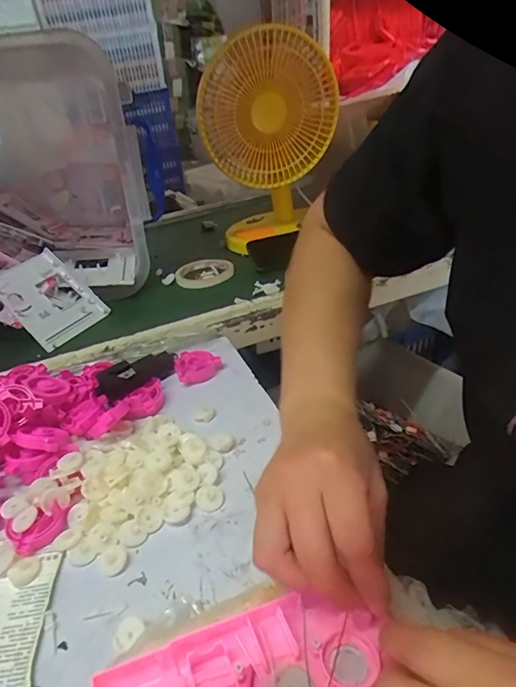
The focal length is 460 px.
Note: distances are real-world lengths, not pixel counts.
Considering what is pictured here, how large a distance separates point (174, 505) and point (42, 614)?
0.121 meters

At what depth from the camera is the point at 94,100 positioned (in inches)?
33.20

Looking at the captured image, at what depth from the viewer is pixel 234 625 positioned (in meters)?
0.252

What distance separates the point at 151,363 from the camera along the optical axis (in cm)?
53.0

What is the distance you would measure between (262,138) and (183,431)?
0.516m

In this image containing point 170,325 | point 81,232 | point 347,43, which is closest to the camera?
point 170,325

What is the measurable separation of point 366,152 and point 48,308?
0.497 metres

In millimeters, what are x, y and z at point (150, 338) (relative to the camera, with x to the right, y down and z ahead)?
(-143, -6, 596)

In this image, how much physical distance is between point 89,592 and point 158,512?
78mm

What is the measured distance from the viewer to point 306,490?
249mm

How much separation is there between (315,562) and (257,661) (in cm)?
6.6

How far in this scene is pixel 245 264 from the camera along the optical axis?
2.697 feet

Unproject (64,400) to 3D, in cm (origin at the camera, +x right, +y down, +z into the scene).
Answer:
(-21.2, 6.3, 48.3)

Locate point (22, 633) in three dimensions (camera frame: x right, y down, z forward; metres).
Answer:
(-0.163, 0.201, 0.294)

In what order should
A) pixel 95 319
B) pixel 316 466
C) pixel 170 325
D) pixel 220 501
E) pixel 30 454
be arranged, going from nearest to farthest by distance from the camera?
pixel 316 466 < pixel 220 501 < pixel 30 454 < pixel 170 325 < pixel 95 319

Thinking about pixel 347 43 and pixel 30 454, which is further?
pixel 347 43

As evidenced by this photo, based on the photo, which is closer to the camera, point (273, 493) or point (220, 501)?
point (273, 493)

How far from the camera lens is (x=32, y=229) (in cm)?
93.4

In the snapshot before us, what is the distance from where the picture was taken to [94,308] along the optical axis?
0.696 metres

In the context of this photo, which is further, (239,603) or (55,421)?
(55,421)

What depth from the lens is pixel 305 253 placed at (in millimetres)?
433

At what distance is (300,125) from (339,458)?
2.115 feet

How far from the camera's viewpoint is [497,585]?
382 millimetres
